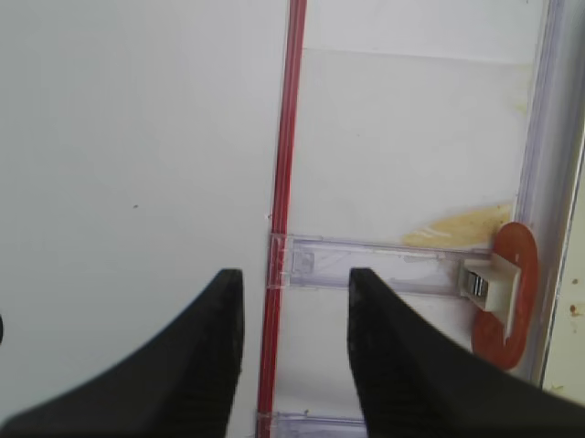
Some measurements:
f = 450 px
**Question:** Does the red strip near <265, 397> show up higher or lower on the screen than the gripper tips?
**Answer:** In the photo, the red strip near <265, 397> appears lower than the gripper tips.

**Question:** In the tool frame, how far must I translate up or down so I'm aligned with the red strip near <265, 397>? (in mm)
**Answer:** Move the gripper 187mm down.

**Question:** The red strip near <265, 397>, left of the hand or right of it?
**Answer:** Looks like left.

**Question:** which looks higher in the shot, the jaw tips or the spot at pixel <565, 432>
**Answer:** The jaw tips are higher in the shot.

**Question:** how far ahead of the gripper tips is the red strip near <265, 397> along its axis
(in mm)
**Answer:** About 152mm, forward only.

